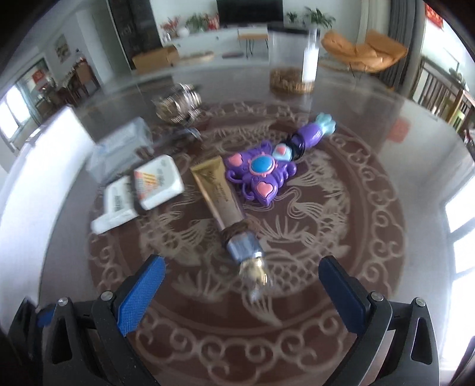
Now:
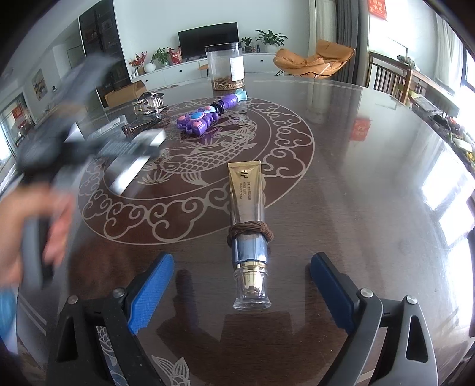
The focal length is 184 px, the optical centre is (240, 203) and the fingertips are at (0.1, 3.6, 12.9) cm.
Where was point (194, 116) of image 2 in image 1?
[257, 165]
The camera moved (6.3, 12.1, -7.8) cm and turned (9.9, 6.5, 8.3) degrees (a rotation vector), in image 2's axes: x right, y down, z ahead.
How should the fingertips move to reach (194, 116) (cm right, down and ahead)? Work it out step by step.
Match in image 1: (257, 165)
Lens distortion: too large to triangulate
Depth by eye ≈ 23.8 cm
Right of the camera ≈ -6.7 cm
Down from the camera ≈ -12.6 cm
Offset = (right, down, depth) - fingertips = (-6.7, -12.6, 23.8) - (0.1, 3.6, 12.9) = (-6.8, -16.2, 10.9) cm
Would closing now pinch that exact spot? no
